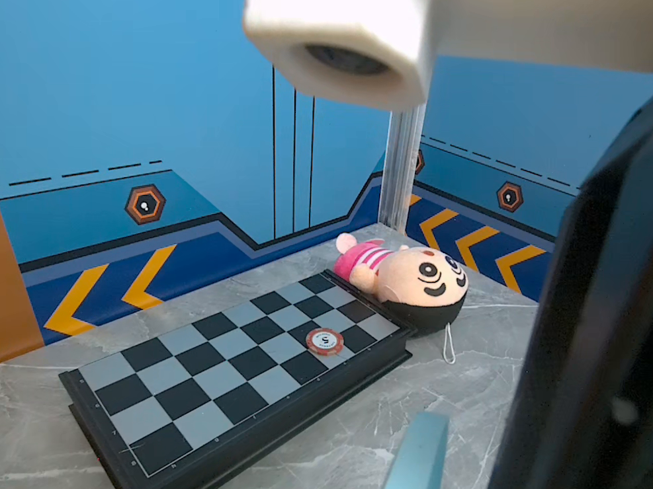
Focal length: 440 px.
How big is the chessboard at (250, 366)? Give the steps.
Physical span ≈ 30.9 cm
Opposite edges: (98, 457), (367, 298)
Span in pixels = √((367 − 98)² + (457 − 298)²) = 312 px
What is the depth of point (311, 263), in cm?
68.6
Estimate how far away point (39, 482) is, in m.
0.352
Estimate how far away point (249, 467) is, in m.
0.386
